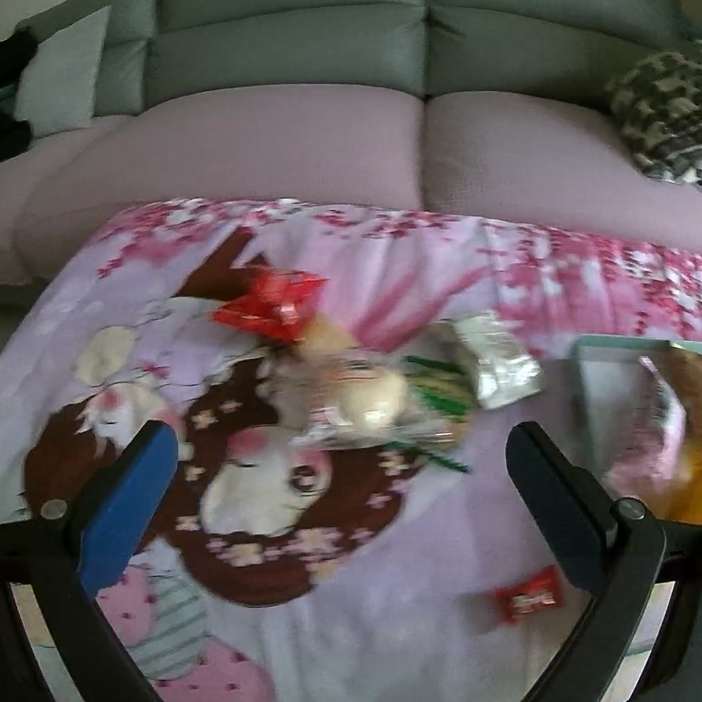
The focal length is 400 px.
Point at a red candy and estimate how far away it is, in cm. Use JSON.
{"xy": [281, 302], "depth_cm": 28.1}
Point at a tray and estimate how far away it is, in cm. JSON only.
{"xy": [614, 367], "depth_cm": 27.0}
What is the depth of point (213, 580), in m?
0.192
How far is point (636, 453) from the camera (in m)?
0.185
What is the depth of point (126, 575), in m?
0.187
